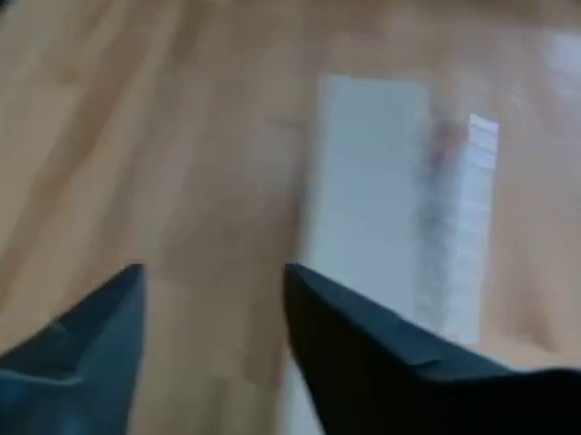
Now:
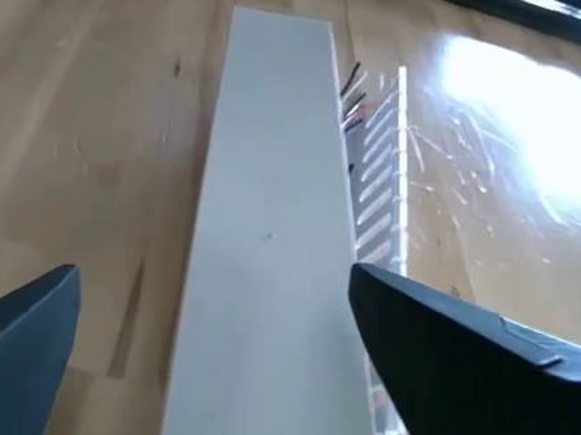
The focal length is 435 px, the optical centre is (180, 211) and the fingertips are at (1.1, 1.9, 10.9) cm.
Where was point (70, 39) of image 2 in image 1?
[192, 103]
